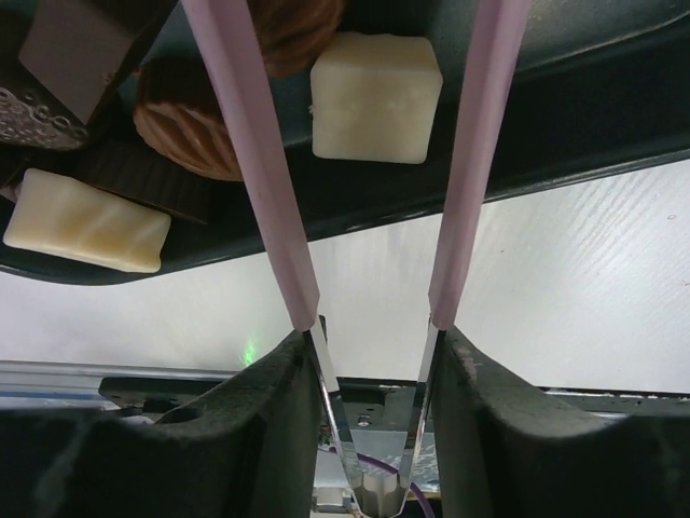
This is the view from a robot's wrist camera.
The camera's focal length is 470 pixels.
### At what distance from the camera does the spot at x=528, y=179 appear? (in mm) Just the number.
106

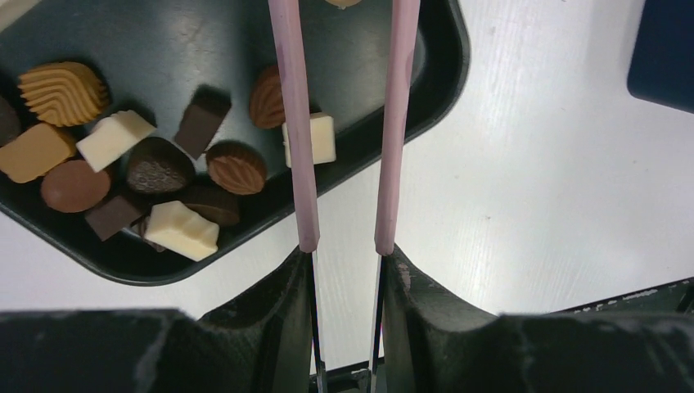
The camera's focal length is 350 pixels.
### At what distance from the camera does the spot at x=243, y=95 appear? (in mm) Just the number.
190

